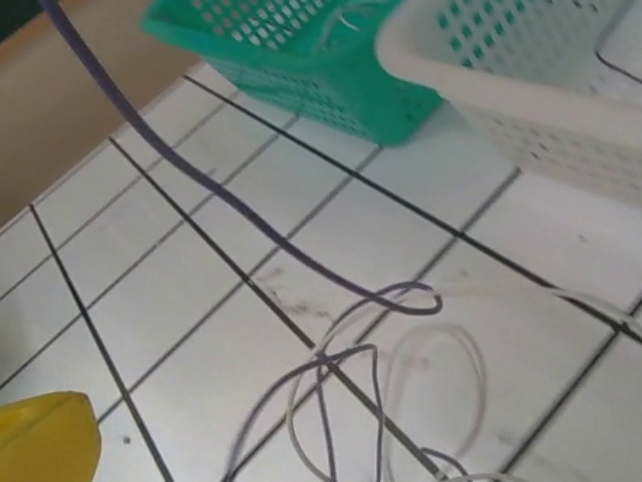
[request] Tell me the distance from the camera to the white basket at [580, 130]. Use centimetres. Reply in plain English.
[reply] Looking through the camera, the white basket at [580, 130] is about 18.9 centimeters away.
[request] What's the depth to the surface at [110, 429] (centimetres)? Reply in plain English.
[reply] The range from the camera to the surface at [110, 429] is 35.2 centimeters.
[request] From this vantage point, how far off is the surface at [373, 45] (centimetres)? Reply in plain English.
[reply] The scene depth at the surface at [373, 45] is 29.0 centimeters.
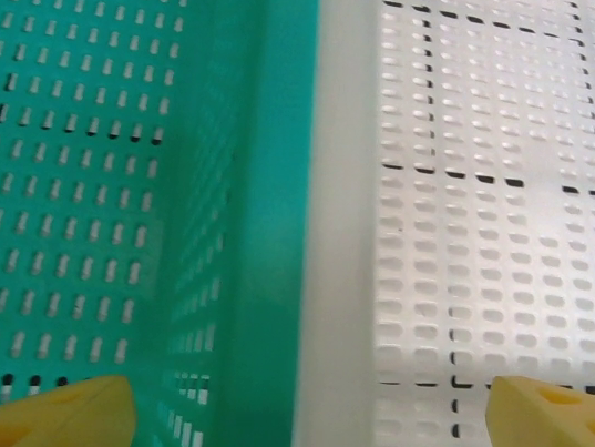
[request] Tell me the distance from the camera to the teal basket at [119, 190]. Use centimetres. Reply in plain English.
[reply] Looking through the camera, the teal basket at [119, 190] is about 18.2 centimeters away.
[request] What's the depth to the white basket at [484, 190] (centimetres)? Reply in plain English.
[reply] The range from the camera to the white basket at [484, 190] is 21.2 centimeters.
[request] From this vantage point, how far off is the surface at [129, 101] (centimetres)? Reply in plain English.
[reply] The scene depth at the surface at [129, 101] is 19.5 centimeters.
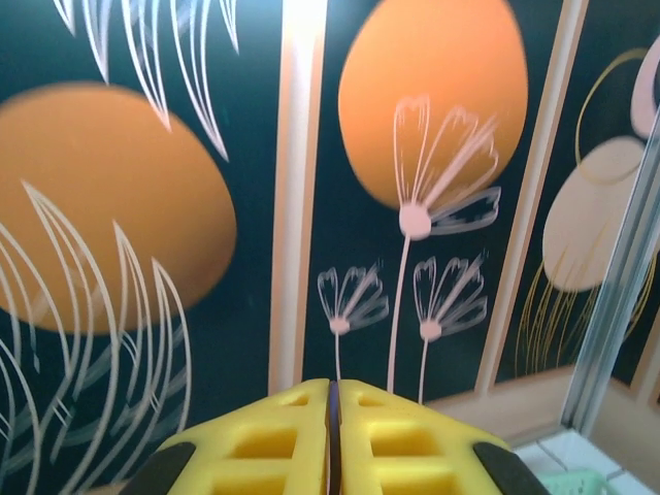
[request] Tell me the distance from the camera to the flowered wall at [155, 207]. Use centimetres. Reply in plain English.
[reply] Looking through the camera, the flowered wall at [155, 207] is about 38.1 centimeters away.
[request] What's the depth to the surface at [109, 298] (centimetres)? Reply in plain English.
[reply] The range from the camera to the surface at [109, 298] is 39.1 centimeters.
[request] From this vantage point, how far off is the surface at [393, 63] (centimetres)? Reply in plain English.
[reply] The scene depth at the surface at [393, 63] is 42.7 centimeters.
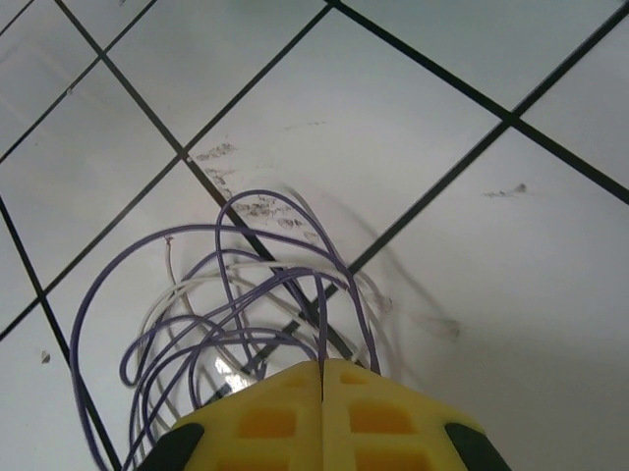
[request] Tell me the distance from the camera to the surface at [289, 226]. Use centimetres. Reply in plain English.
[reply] Looking through the camera, the surface at [289, 226] is about 15.6 centimeters away.
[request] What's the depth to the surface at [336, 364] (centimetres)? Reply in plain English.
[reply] The range from the camera to the surface at [336, 364] is 8.7 centimeters.
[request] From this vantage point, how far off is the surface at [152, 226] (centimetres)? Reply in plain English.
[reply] The scene depth at the surface at [152, 226] is 17.9 centimeters.
